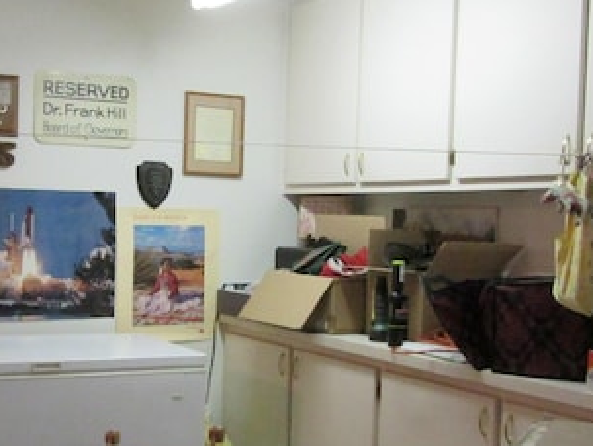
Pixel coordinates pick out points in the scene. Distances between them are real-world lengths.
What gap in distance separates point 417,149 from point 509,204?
391 millimetres

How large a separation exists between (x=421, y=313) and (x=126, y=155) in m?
1.45

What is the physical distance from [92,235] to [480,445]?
1842mm

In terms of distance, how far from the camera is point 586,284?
2.40m

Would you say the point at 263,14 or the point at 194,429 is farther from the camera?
the point at 263,14

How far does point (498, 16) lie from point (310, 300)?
3.90 ft

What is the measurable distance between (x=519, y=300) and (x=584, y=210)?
1.00 ft

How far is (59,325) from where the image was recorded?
142 inches

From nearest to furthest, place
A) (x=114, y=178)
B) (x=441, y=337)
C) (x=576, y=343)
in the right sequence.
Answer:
(x=576, y=343) < (x=441, y=337) < (x=114, y=178)

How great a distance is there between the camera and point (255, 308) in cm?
362

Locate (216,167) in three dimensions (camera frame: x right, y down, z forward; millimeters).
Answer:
(-363, -249, 3989)

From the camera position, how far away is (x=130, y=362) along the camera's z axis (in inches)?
120

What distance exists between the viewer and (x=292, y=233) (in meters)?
4.22

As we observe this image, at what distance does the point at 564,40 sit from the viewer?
283 centimetres

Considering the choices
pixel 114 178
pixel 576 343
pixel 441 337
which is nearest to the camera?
pixel 576 343

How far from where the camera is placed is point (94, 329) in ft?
12.1

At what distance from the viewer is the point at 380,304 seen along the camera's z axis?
3185 millimetres

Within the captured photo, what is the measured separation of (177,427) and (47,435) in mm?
467

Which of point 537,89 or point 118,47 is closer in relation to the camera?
point 537,89

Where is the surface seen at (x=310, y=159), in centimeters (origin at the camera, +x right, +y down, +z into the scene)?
(6, -28, 398)

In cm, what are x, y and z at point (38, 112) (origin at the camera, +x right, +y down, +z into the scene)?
(-106, -45, 357)

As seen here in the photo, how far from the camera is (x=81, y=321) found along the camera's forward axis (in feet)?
12.0

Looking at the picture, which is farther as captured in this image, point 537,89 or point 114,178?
point 114,178
